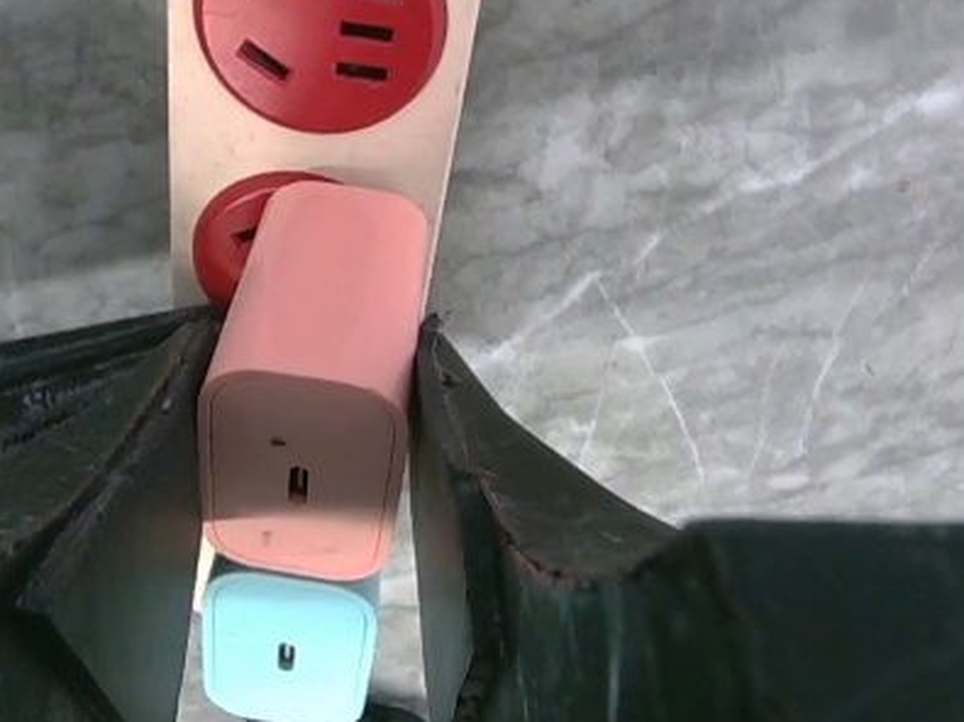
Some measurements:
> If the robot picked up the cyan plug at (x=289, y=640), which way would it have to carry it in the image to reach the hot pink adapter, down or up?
Up.
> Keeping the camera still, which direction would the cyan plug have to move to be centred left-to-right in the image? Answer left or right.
Right.
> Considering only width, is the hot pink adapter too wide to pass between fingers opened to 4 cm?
No.
